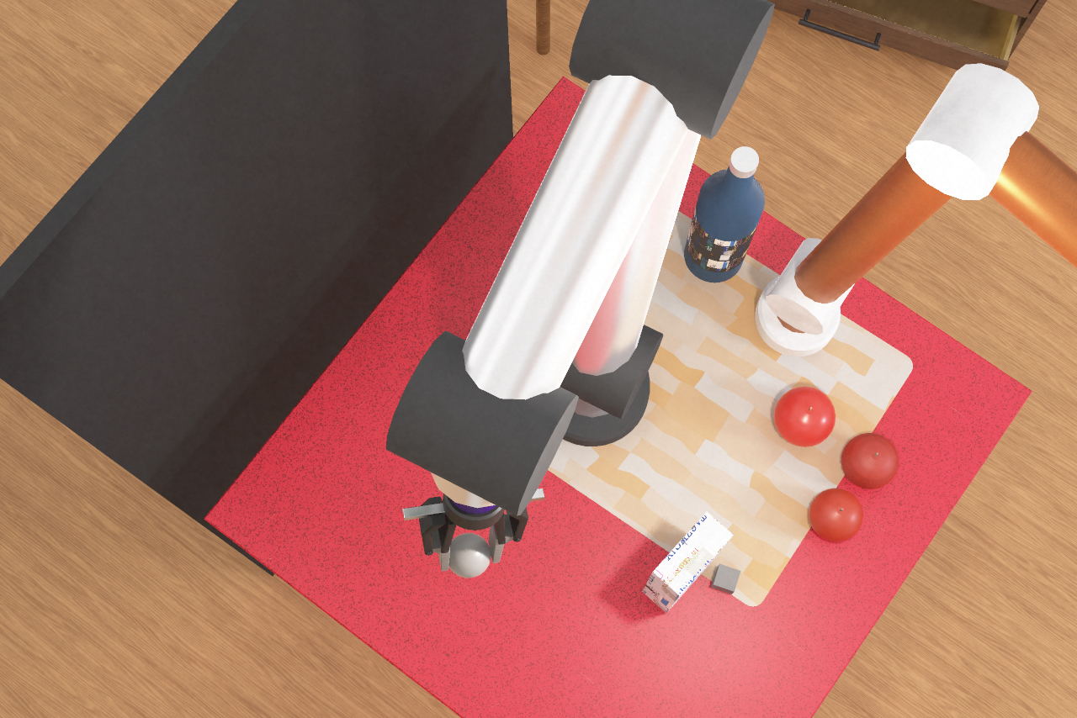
Could you estimate how far the cube at pixel (725, 578) is from the camera?
It's about 1.73 meters away.
The ball at pixel (469, 555) and the bottle at pixel (725, 219): which is further from the camera?
The bottle is more distant.
Tell me the distance between the camera and the box at pixel (687, 562).
Looks like 1.59 meters.
